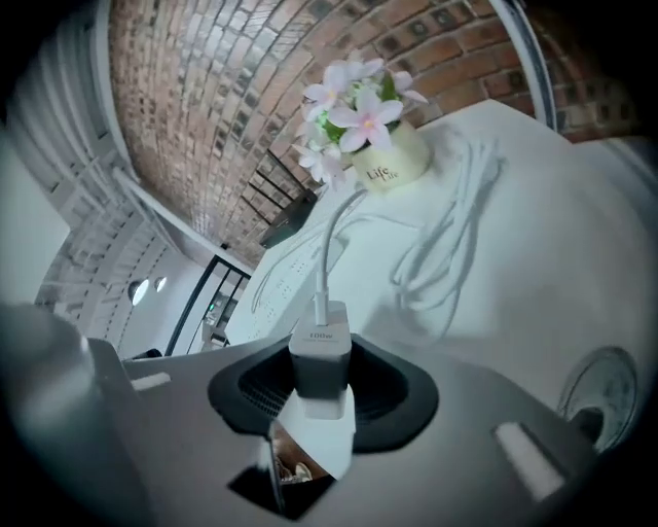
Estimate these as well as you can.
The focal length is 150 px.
Query: how far away is the flower pot at pixel x=389, y=166 from the camera in this shot
In m, please. Return JSON.
Result: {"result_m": 0.190}
Query: Which is farther out, the charger at pixel x=321, y=358 or point x=380, y=164? Return JSON.
Result: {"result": "point x=380, y=164"}
Query: Which of these is closer to the viewer: point x=185, y=287 or point x=448, y=318? Return JSON.
Result: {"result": "point x=448, y=318"}
Query: camera to point x=443, y=352 distance pls
In m, please. Return JSON.
Result: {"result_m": 0.077}
Query: Quick one: depth of point x=193, y=327? In m, please. Return JSON.
Result: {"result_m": 2.504}
Query: I need the actual distance from the charger at pixel x=321, y=358 to the flower pot at pixel x=389, y=166, not the on-screen one. In m, please. Return JSON.
Result: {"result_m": 0.234}
Query: Tell me if point x=216, y=149 is beyond 0.3 m from the camera. Return JSON.
Result: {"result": true}
Query: Between point x=216, y=149 and point x=380, y=164, what's the distance? In m, please. Return JSON.
Result: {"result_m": 0.749}
